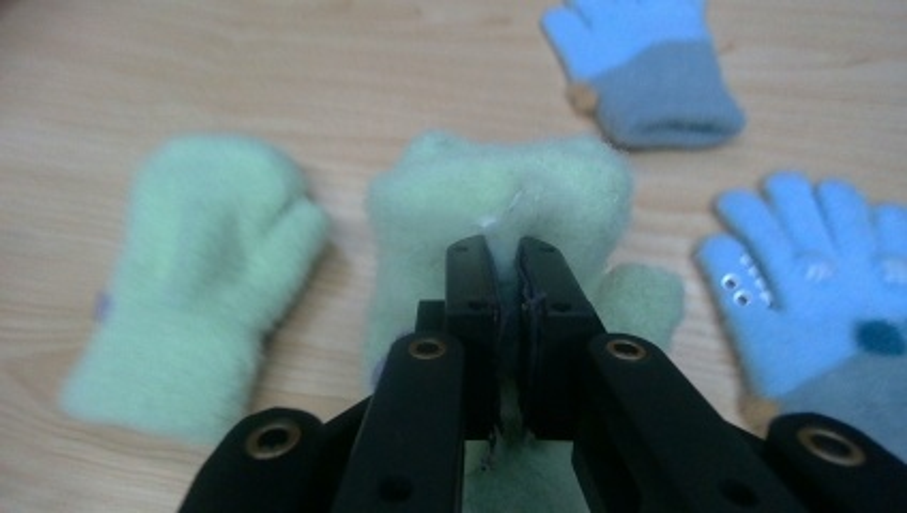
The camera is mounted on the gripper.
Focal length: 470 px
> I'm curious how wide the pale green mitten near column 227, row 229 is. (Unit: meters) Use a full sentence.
The pale green mitten near column 227, row 229 has a width of 0.061m.
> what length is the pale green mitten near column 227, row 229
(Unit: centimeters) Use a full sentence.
Based on the photo, the length of the pale green mitten near column 227, row 229 is estimated at 10.6cm.
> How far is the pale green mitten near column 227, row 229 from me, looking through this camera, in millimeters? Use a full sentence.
From the viewpoint of this photo, the pale green mitten near column 227, row 229 is 163mm away.
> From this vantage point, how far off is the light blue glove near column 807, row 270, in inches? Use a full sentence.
The range from the camera to the light blue glove near column 807, row 270 is 6.5in.
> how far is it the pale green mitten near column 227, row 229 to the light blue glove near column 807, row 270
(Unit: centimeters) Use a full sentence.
distance from the pale green mitten near column 227, row 229 to the light blue glove near column 807, row 270 is roughly 20.7cm
